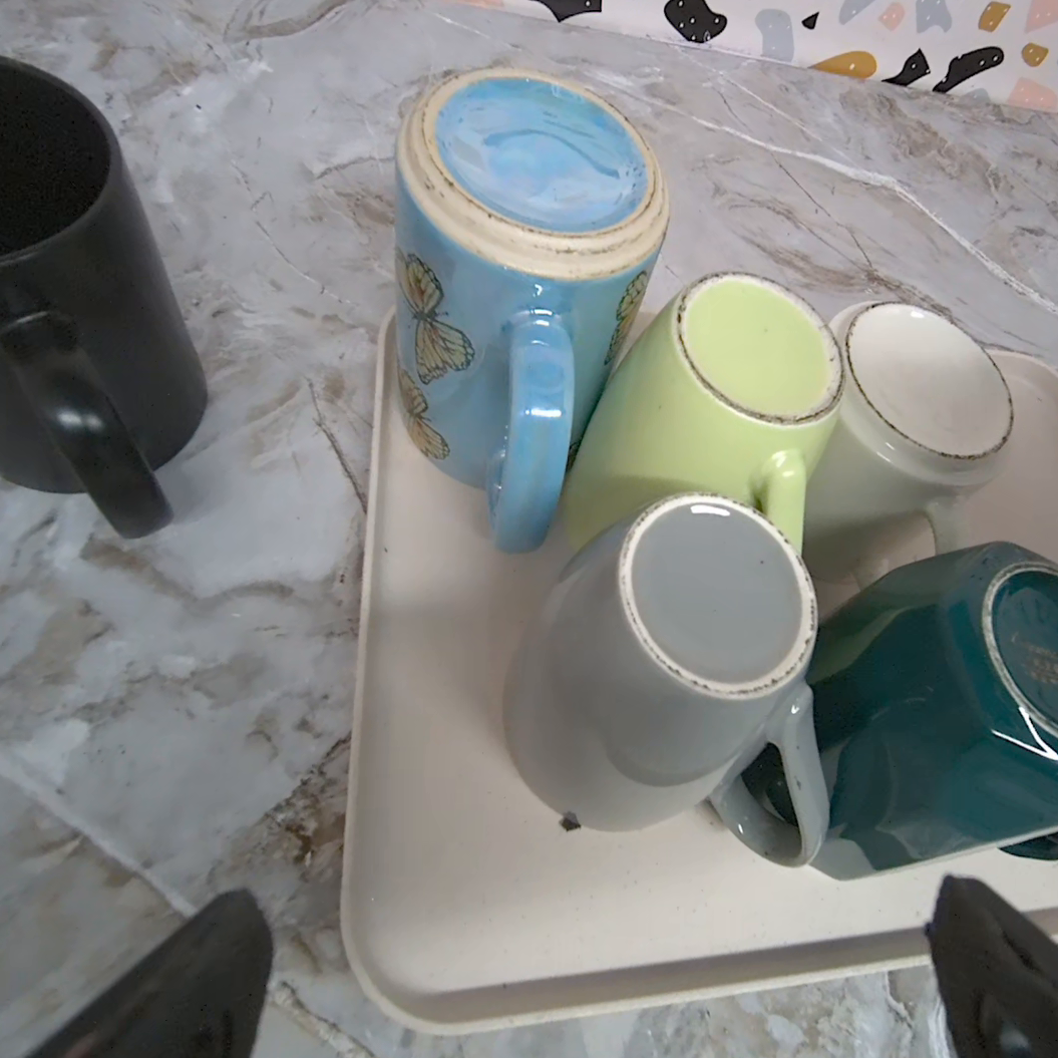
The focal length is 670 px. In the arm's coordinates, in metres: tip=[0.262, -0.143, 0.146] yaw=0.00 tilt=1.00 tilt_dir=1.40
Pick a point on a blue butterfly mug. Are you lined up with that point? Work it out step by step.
Blue butterfly mug: pixel (518, 329)
Spot straight below the gripper: (494, 933)
Error right in the picture ≈ -0.015 m (measured parallel to the ground, though from here the point appears right of the landing spot)
Error up in the picture ≈ 0.141 m
Picture right, in the arm's axes = (cos(yaw), sin(yaw)) = (cos(0.00), sin(0.00)) = (1.000, 0.000)
Picture up, in the arm's axes = (-sin(yaw), cos(yaw)) = (0.000, 1.000)
Move = error right × picture right + error up × picture up = -0.015 × (1.000, 0.000) + 0.141 × (0.000, 1.000) = (-0.015, 0.141) m
New position = tip + move = (0.262, -0.143) + (-0.015, 0.141) = (0.247, -0.002) m
Distance to move = √((-0.015)² + 0.141²) = 0.142 m
Lined up (within 0.02 m)? 0.142 ≥ 0.02, so no
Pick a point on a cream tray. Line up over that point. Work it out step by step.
Cream tray: pixel (486, 903)
Spot straight below the gripper: (494, 933)
Error right in the picture ≈ -0.003 m
Error up in the picture ≈ 0.008 m
Picture right, in the arm's axes = (cos(yaw), sin(yaw)) = (cos(0.00), sin(0.00)) = (1.000, 0.000)
Picture up, in the arm's axes = (-sin(yaw), cos(yaw)) = (0.000, 1.000)
Move = error right × picture right + error up × picture up = -0.003 × (1.000, 0.000) + 0.008 × (0.000, 1.000) = (-0.003, 0.008) m
New position = tip + move = (0.262, -0.143) + (-0.003, 0.008) = (0.259, -0.135) m
Distance to move = √((-0.003)² + 0.008²) = 0.009 m
Lined up before the move (within 0.02 m)? 0.009 < 0.02, so yes
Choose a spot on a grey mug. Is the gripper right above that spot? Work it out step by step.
Grey mug: pixel (654, 672)
Spot straight below the gripper: (494, 933)
Error right in the picture ≈ 0.020 m
Error up in the picture ≈ 0.047 m
Picture right, in the arm's axes = (cos(yaw), sin(yaw)) = (cos(0.00), sin(0.00)) = (1.000, 0.000)
Picture up, in the arm's axes = (-sin(yaw), cos(yaw)) = (0.000, 1.000)
Move = error right × picture right + error up × picture up = 0.020 × (1.000, 0.000) + 0.047 × (0.000, 1.000) = (0.020, 0.047) m
New position = tip + move = (0.262, -0.143) + (0.020, 0.047) = (0.282, -0.096) m
Distance to move = √(0.020² + 0.047²) = 0.051 m
Lined up (within 0.02 m)? 0.051 ≥ 0.02, so no
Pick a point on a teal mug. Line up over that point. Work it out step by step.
Teal mug: pixel (965, 715)
Spot straight below the gripper: (494, 933)
Error right in the picture ≈ 0.101 m
Error up in the picture ≈ 0.044 m
Picture right, in the arm's axes = (cos(yaw), sin(yaw)) = (cos(0.00), sin(0.00)) = (1.000, 0.000)
Picture up, in the arm's axes = (-sin(yaw), cos(yaw)) = (0.000, 1.000)
Move = error right × picture right + error up × picture up = 0.101 × (1.000, 0.000) + 0.044 × (0.000, 1.000) = (0.101, 0.044) m
New position = tip + move = (0.262, -0.143) + (0.101, 0.044) = (0.363, -0.099) m
Distance to move = √(0.101² + 0.044²) = 0.110 m
Lined up before the move (within 0.02 m)? 0.110 ≥ 0.02, so no
